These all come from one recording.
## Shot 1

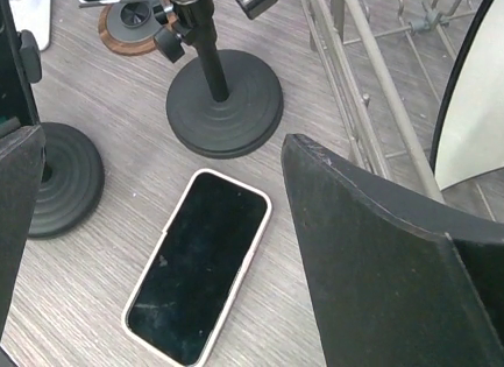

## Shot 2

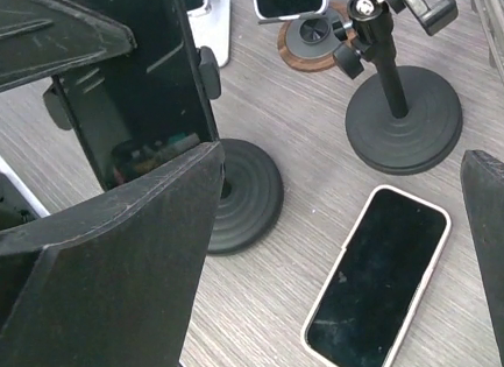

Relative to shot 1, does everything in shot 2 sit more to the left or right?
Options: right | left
right
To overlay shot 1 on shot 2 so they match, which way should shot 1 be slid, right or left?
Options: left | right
right
